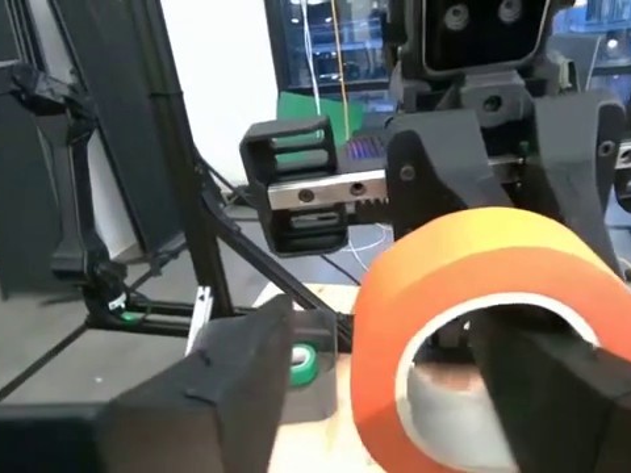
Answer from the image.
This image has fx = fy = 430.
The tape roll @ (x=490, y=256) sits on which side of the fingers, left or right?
right
